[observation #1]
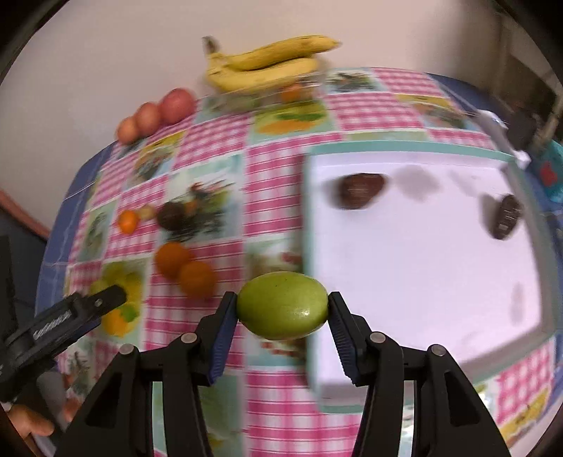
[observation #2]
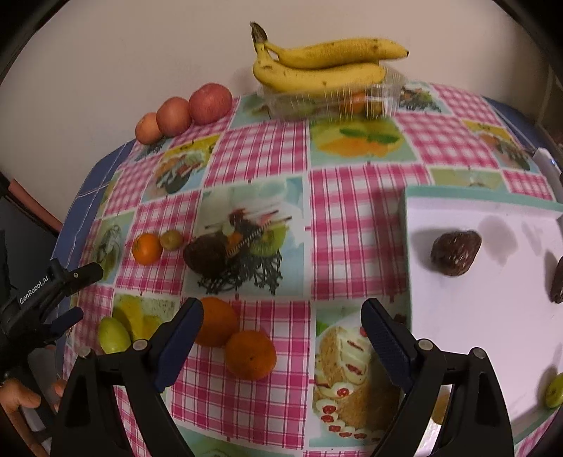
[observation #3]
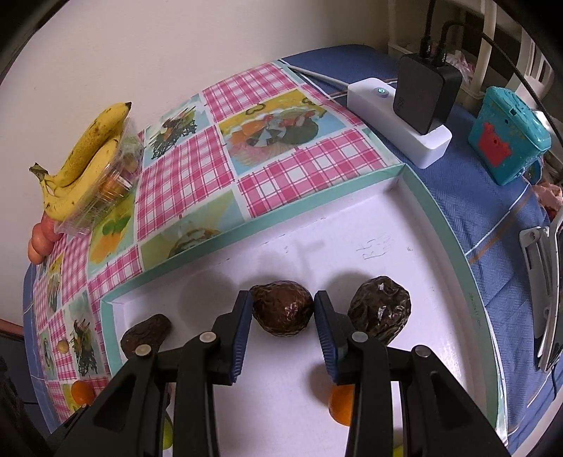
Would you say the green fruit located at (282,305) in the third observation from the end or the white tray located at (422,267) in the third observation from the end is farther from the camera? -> The white tray.
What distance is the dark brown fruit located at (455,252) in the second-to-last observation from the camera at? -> 11.2 cm.
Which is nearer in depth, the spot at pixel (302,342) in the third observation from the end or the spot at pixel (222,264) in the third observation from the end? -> The spot at pixel (302,342) in the third observation from the end.
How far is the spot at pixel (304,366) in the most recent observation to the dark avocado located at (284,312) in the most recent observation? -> 4.9 cm.
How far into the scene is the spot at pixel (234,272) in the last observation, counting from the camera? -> 16.1 cm.
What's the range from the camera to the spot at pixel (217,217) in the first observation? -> 23.3 cm.
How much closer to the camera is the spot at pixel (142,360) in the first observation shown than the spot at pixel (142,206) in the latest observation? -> 15.0 cm.
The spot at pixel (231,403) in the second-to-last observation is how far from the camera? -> 13.4 cm.
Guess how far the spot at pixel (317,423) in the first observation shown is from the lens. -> 12.8 cm.
